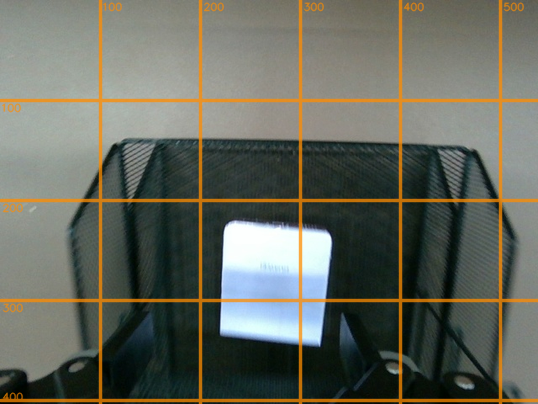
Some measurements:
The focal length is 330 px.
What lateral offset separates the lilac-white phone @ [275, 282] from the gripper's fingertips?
Right by 0.6 inches
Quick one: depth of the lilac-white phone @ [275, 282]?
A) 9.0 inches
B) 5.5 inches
A)
